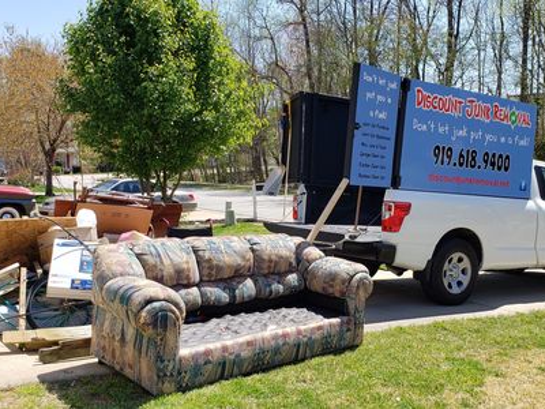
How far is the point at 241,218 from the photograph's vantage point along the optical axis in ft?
64.7

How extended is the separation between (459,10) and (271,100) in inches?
875

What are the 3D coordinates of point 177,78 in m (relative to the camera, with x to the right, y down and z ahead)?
(-1.99, -2.65, 13.00)

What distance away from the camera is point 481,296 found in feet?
27.0

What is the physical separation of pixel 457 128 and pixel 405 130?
2.76ft

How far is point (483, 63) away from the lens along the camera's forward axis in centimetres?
3429

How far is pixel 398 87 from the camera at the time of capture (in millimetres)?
7218

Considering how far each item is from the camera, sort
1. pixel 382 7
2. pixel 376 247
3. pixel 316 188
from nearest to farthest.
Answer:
1. pixel 376 247
2. pixel 316 188
3. pixel 382 7

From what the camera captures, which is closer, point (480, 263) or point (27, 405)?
point (27, 405)

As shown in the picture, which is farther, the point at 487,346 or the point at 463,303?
the point at 463,303

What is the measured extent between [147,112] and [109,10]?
2428 mm

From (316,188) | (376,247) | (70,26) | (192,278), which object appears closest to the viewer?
(192,278)

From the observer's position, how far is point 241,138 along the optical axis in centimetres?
1479

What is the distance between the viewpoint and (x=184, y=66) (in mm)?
13257

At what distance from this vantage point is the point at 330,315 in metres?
5.49

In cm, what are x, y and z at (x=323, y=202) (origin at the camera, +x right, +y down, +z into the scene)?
(70, -3, 837)

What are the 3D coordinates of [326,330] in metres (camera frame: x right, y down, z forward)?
(0.46, 1.07, 5.17)

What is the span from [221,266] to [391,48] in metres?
31.2

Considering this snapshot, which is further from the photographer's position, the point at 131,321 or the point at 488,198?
the point at 488,198

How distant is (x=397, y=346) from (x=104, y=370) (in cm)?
252

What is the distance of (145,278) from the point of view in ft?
16.0

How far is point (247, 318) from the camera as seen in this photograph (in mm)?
5291

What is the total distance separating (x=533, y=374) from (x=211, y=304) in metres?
2.74
